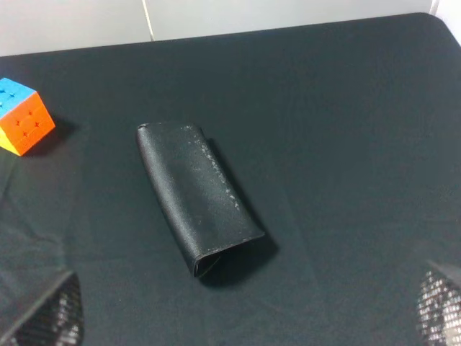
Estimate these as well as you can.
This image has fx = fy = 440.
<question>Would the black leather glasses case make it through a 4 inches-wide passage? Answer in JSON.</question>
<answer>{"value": true}</answer>
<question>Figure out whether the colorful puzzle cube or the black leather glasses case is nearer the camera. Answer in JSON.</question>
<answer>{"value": "black leather glasses case"}</answer>
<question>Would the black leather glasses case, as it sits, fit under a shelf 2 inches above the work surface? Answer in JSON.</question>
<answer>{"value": true}</answer>
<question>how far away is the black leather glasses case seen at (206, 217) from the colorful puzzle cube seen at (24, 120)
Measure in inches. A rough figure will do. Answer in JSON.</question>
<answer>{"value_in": 10}</answer>
